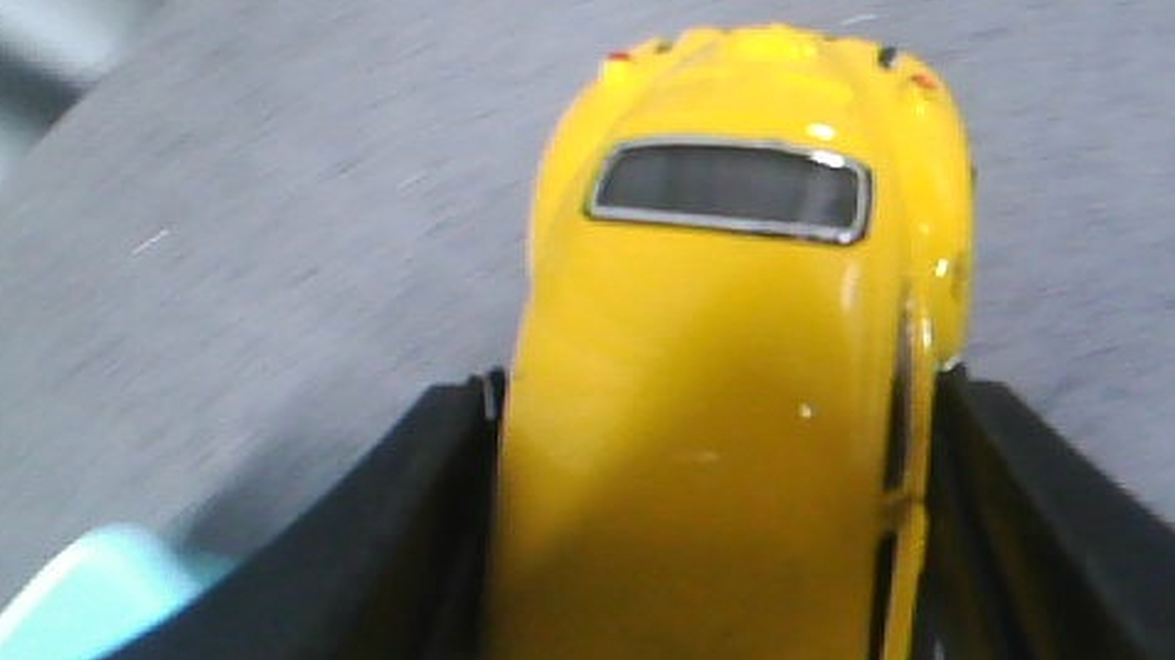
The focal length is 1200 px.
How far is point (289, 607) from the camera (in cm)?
7.9
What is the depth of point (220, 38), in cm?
40.9
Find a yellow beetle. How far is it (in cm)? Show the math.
Location: (752, 213)
Opposite edges: (506, 416), (928, 451)
Size in pixels = sqrt((928 - 506)^2 + (451 - 416)^2) = 423 px
Actual size: about 4.0 cm
Depth = focal length * actual size / size in pixels = 1200 * 4.0 / 423 = 11.3 cm
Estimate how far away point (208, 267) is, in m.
0.381
